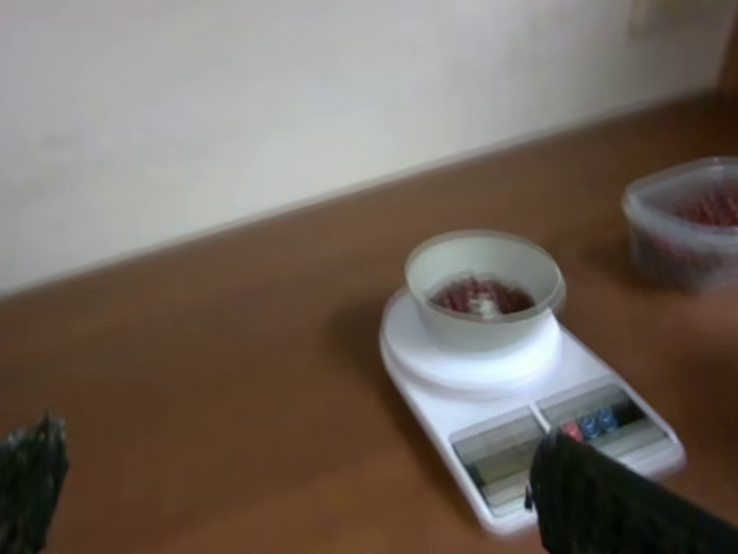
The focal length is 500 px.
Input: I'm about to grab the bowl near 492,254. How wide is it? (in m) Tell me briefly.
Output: About 0.119 m across.
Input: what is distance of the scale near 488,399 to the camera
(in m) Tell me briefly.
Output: The depth is 0.378 m.
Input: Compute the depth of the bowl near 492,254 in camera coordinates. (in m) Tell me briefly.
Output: I'd say 0.445 m.
